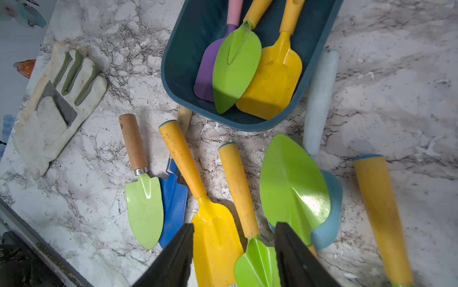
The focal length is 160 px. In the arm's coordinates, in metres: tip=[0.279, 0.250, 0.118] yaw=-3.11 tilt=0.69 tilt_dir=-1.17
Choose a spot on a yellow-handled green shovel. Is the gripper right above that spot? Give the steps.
Yellow-handled green shovel: at (237, 189)
Spot straight below the gripper: (256, 202)
Gap right in the picture ≈ -0.017 m
Gap up in the picture ≈ 0.017 m
Picture right, in the arm's axes = (cos(yaw), sin(yaw)) = (cos(-3.11), sin(-3.11)) = (-1.000, -0.032)
Picture up, in the arm's axes = (-sin(yaw), cos(yaw)) = (0.032, -1.000)
Move = gap right * picture right + gap up * picture up = -0.017 * (-1.000, -0.032) + 0.017 * (0.032, -1.000) = (0.018, -0.016) m
Goal = tip + move = (0.279, 0.250) + (0.018, -0.016) = (0.297, 0.234) m
Length of the move = sqrt(0.018^2 + (-0.016)^2) = 0.024 m
Lined up (within 0.02 m)? 0.024 >= 0.02, so no
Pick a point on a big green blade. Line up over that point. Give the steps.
Big green blade: at (295, 183)
Spot straight below the gripper: (256, 202)
Gap right in the picture ≈ 0.046 m
Gap up in the picture ≈ 0.024 m
Picture right, in the arm's axes = (cos(yaw), sin(yaw)) = (cos(-3.11), sin(-3.11)) = (-1.000, -0.032)
Picture up, in the arm's axes = (-sin(yaw), cos(yaw)) = (0.032, -1.000)
Move = gap right * picture right + gap up * picture up = 0.046 * (-1.000, -0.032) + 0.024 * (0.032, -1.000) = (-0.045, -0.025) m
Goal = tip + move = (0.279, 0.250) + (-0.045, -0.025) = (0.234, 0.225) m
Length of the move = sqrt((-0.045)^2 + (-0.025)^2) = 0.051 m
Lined up before the move (within 0.02 m)? 0.051 >= 0.02, so no
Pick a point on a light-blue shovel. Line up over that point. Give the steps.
Light-blue shovel: at (320, 99)
Spot straight below the gripper: (256, 202)
Gap right in the picture ≈ 0.072 m
Gap up in the picture ≈ 0.104 m
Picture right, in the arm's axes = (cos(yaw), sin(yaw)) = (cos(-3.11), sin(-3.11)) = (-1.000, -0.032)
Picture up, in the arm's axes = (-sin(yaw), cos(yaw)) = (0.032, -1.000)
Move = gap right * picture right + gap up * picture up = 0.072 * (-1.000, -0.032) + 0.104 * (0.032, -1.000) = (-0.069, -0.106) m
Goal = tip + move = (0.279, 0.250) + (-0.069, -0.106) = (0.210, 0.144) m
Length of the move = sqrt((-0.069)^2 + (-0.106)^2) = 0.126 m
Lined up before the move (within 0.02 m)? 0.126 >= 0.02, so no
